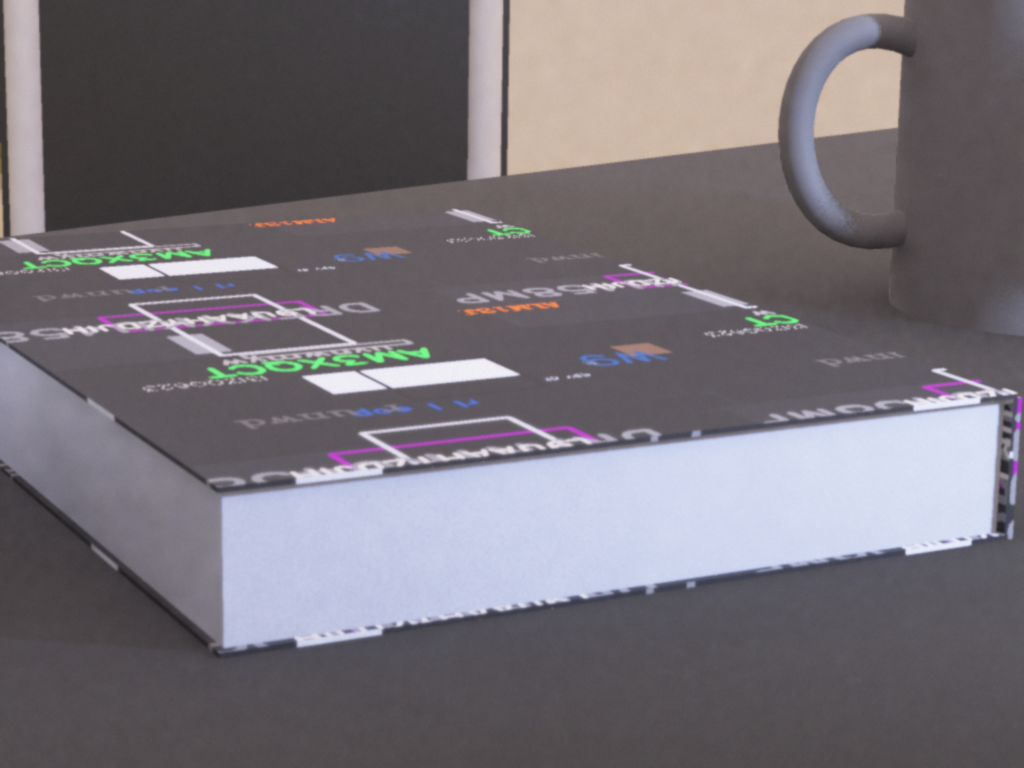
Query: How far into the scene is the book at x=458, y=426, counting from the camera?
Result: about 0.430 metres
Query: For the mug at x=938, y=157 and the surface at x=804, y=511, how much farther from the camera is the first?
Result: about 0.216 metres
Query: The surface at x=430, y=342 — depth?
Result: about 0.498 metres
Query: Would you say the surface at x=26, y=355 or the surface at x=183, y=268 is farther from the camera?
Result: the surface at x=183, y=268
